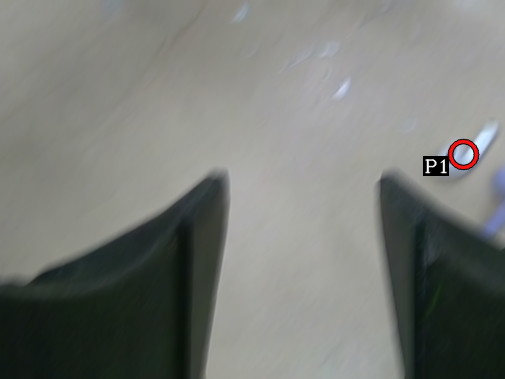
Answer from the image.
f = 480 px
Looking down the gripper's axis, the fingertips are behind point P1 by 1.9 inches.
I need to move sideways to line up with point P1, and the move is 2.9 inches to the right.
